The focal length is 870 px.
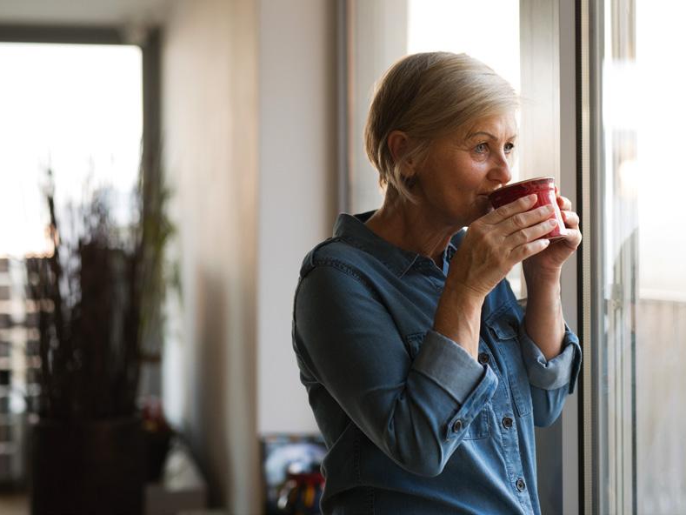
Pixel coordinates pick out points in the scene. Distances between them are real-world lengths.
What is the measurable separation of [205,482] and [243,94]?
1.91 m

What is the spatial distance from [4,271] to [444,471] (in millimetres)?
4971

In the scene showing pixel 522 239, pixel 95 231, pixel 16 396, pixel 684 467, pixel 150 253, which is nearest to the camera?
pixel 522 239

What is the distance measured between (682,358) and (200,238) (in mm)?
3409

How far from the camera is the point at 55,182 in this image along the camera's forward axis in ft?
12.4

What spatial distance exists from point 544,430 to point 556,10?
0.75 m

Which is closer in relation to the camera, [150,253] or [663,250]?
[663,250]

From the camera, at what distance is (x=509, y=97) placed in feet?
3.57

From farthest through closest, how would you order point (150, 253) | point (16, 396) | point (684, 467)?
point (16, 396)
point (150, 253)
point (684, 467)

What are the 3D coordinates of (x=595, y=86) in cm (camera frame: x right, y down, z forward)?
(42, -29, 145)

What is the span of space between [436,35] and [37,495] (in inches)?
95.7

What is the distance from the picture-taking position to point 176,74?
5.11 metres

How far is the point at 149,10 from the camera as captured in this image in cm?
528

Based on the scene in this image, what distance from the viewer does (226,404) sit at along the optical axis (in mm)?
3665

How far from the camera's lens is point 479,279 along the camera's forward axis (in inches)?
40.5

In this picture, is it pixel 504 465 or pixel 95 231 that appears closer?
pixel 504 465

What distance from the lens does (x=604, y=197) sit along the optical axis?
1.44 m

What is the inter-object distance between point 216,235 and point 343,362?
2953mm

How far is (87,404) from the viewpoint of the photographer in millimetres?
3498

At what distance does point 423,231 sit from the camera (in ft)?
3.93

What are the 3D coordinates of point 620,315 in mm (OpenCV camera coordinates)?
(455, 95, 1419)

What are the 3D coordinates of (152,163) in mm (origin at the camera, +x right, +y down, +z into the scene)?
(-873, -429, 3992)

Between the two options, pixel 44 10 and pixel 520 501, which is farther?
pixel 44 10
